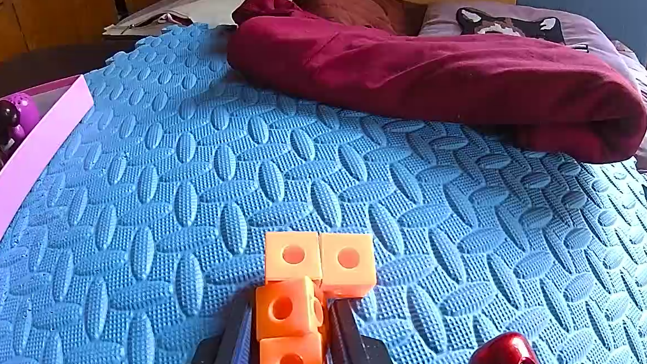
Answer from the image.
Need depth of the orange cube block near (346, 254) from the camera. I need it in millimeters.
124

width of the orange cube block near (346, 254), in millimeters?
19

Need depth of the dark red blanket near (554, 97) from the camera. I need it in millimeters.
152

